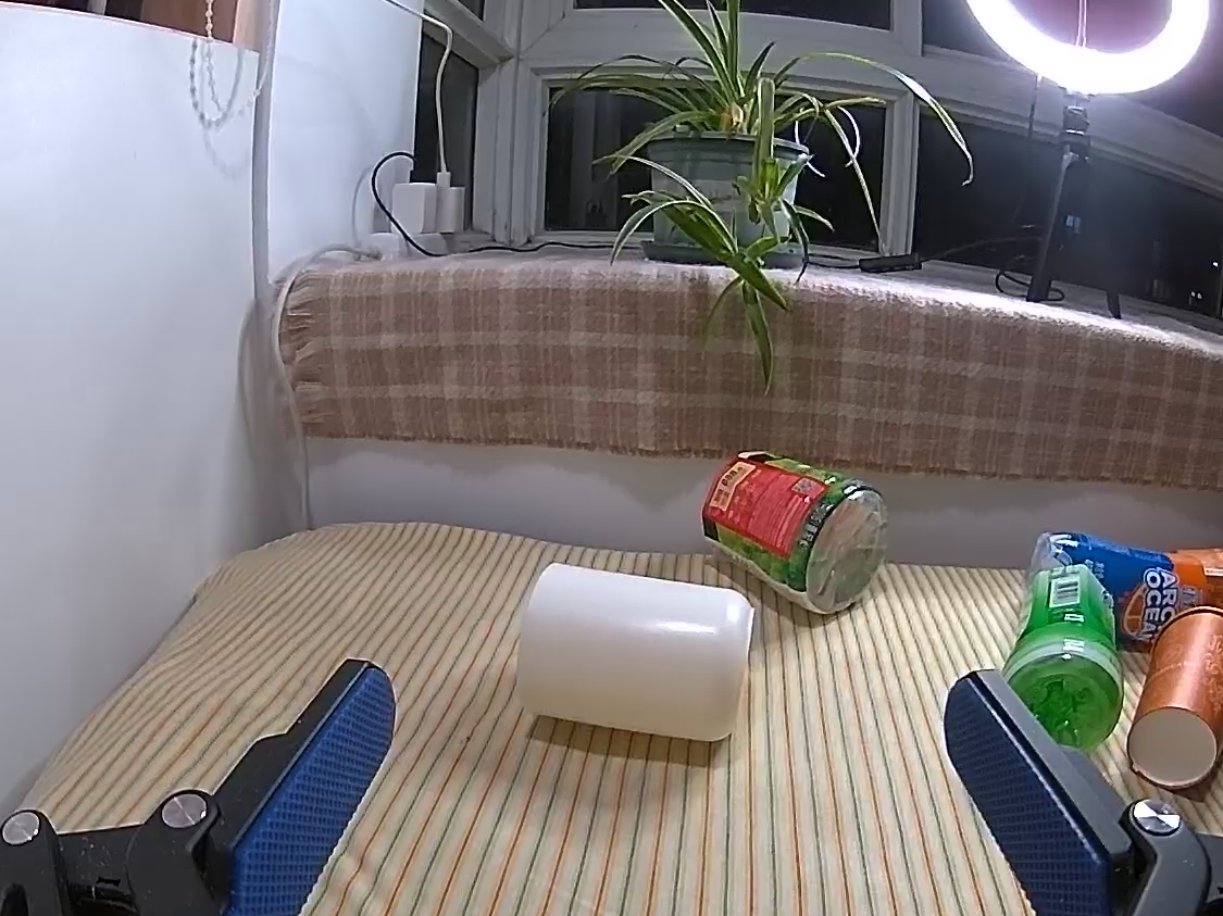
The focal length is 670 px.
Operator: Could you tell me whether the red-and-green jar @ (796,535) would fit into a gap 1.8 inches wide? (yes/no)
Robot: no
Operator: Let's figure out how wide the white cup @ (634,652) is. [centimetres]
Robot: I'd put it at 9.7 centimetres.
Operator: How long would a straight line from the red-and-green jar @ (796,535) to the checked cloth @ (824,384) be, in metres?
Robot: ~0.141 metres
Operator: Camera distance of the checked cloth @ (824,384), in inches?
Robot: I'd estimate 18.2 inches.
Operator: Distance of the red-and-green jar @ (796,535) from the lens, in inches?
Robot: I'd say 14.6 inches.
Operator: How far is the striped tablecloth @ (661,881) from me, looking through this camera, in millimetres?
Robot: 218 millimetres from the camera.
